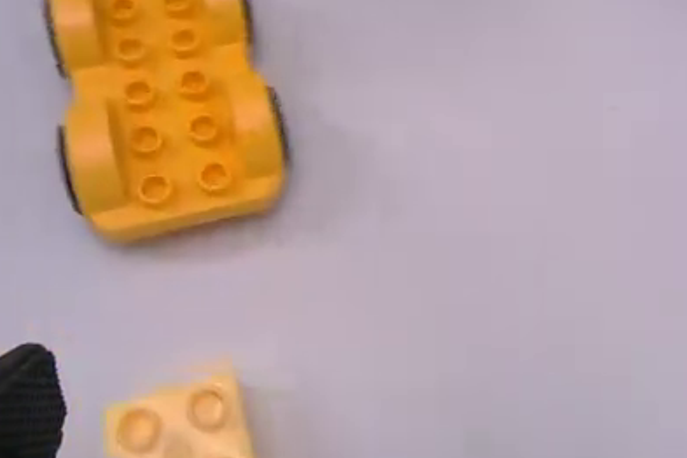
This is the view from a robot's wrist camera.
**Is the studded yellow brick at (179, 443) left or right of the gripper, and by how much (mm)? Answer in a sentence.**
In the left-right direction, the studded yellow brick at (179, 443) is displaced from the claw by 48 millimetres left.

**Vertical misalignment, gripper frame, to the studded yellow brick at (179, 443): how much and which way (mm)? Answer in a sentence.**
The TCP, moving up or down in the tool frame to center on the studded yellow brick at (179, 443), needs to go 63 millimetres down.

**What forward distance along the approach axis separates the fingertips from the studded yellow brick at (179, 443) (mm)? Answer in a sentence.**
Looking down the gripper's axis, the fingertips are behind the studded yellow brick at (179, 443) by 41 millimetres.

